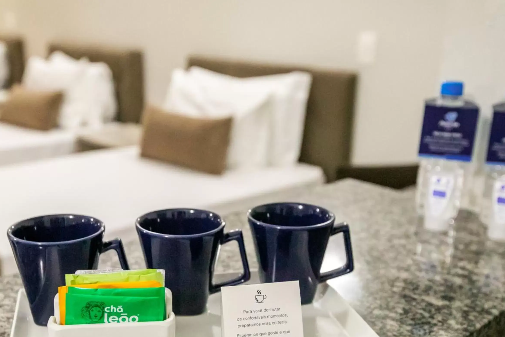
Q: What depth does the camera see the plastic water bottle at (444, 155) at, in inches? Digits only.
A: 42.3
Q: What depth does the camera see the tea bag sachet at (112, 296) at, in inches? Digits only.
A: 24.5
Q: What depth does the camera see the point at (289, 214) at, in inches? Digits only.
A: 31.5
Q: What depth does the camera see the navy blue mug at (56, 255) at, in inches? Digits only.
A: 27.2
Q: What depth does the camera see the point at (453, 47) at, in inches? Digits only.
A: 44.0
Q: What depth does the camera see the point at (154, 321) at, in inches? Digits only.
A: 24.7
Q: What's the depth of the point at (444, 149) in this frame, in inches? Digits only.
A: 42.3
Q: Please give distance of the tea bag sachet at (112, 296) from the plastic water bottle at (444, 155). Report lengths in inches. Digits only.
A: 23.0
